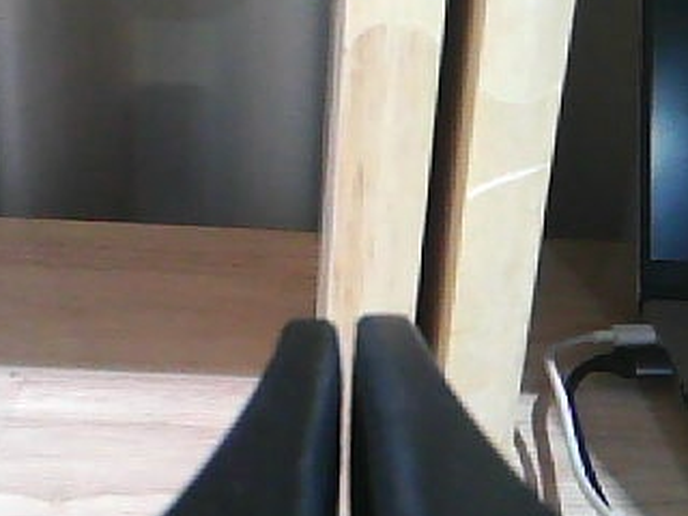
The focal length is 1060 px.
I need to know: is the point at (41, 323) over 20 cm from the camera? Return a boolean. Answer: True
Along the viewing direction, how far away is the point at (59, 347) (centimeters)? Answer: About 47.5 cm.
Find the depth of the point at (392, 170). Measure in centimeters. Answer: Depth: 21.7 cm.
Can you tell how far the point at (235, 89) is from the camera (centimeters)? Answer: 60.0 cm from the camera.
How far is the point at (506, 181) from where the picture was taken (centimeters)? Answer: 21.5 cm, roughly.
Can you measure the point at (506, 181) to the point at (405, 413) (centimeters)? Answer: My estimate is 13.1 cm.
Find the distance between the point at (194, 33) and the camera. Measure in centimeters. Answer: Depth: 58.7 cm.
